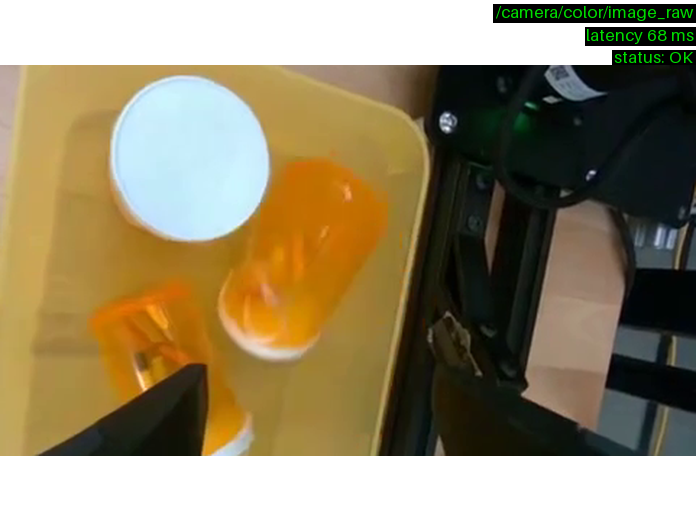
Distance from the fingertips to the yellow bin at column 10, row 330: 13 cm.
